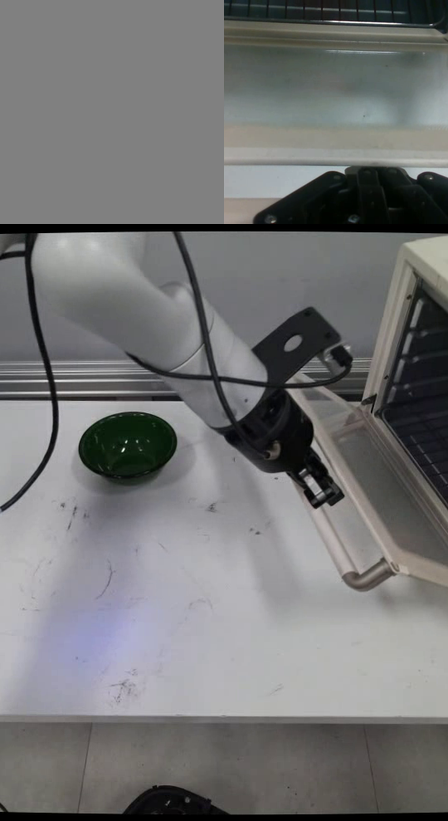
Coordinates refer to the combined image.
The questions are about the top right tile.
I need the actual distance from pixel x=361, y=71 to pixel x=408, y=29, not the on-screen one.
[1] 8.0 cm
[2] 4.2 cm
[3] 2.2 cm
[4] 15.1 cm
[1]
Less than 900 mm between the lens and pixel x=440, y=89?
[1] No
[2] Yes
[2]
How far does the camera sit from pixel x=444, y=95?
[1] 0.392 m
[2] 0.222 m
[1]
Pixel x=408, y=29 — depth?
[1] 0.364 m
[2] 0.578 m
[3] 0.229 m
[1]
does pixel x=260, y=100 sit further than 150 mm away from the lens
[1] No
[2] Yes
[2]
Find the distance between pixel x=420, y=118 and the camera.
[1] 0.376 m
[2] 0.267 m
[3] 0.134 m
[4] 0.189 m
[1]
